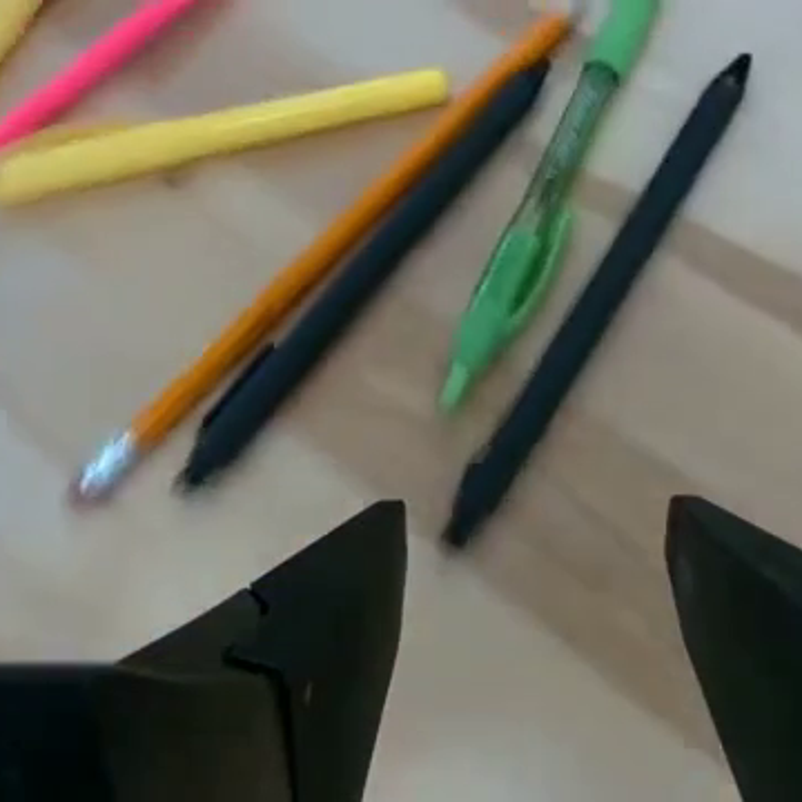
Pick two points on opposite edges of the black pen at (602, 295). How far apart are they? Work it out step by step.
Physical size ≈ 14.6 cm
Edges: (448, 541), (749, 62)
Size in pixels = √((749 - 448)² + (541 - 62)²) = 566 px
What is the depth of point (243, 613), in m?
0.069
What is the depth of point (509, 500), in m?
0.168
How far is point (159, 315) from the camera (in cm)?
19.1
